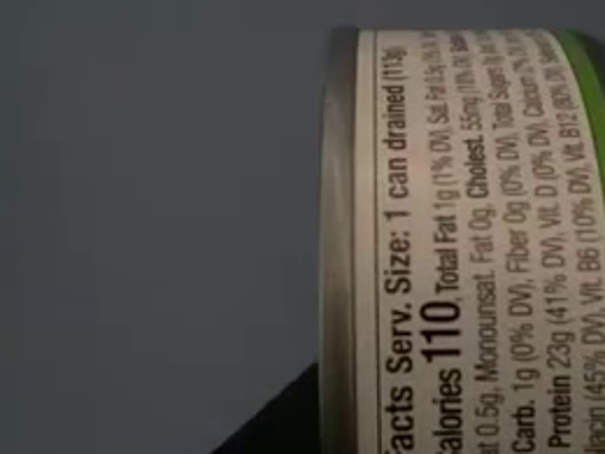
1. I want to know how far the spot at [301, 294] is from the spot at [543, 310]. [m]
0.144 m
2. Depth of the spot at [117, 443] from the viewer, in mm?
237 mm
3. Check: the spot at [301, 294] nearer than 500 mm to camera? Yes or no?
yes
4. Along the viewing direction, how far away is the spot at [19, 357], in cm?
26.7 cm
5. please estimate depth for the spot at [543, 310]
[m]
0.063 m
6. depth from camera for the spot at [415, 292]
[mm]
65 mm
